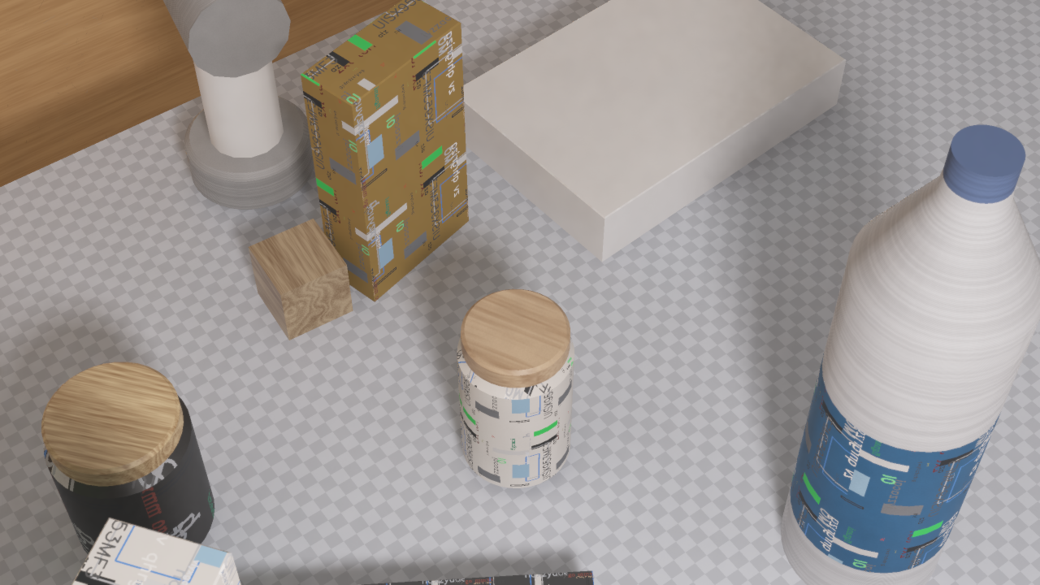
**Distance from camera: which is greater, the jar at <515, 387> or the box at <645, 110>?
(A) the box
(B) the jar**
A

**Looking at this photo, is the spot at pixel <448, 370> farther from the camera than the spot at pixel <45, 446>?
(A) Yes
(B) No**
A

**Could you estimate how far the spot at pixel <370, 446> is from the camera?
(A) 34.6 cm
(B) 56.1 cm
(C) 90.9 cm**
C

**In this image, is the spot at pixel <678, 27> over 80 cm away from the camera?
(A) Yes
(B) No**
A

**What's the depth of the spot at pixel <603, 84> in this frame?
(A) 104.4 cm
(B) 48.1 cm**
A

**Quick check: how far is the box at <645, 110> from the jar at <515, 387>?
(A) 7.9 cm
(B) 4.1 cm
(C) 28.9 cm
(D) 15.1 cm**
C

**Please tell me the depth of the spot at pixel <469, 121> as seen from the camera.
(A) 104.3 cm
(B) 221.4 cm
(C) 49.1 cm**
A

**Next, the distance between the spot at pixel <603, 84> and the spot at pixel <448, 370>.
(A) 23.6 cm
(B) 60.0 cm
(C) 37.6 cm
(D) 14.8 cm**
A

